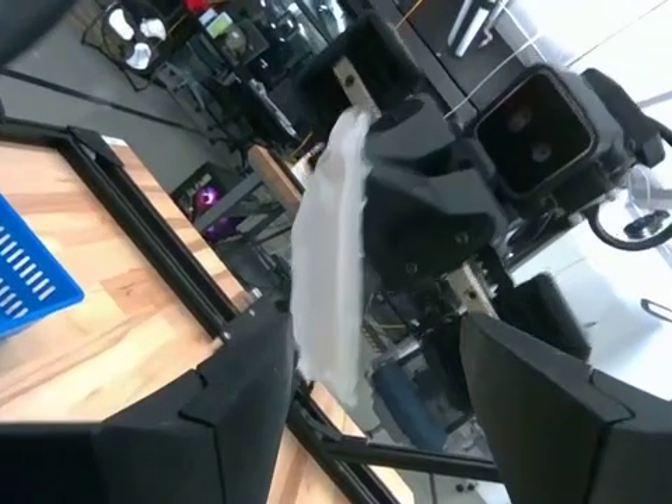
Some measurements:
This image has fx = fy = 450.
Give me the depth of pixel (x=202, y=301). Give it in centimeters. approx. 56.4 cm
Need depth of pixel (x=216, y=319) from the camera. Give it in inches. approx. 22.0 in
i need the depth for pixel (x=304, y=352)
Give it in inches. approx. 5.6 in
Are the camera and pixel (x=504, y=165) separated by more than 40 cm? no
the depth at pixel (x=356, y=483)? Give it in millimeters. approx. 568 mm
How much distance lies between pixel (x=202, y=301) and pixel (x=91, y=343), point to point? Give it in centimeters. approx. 18.2 cm
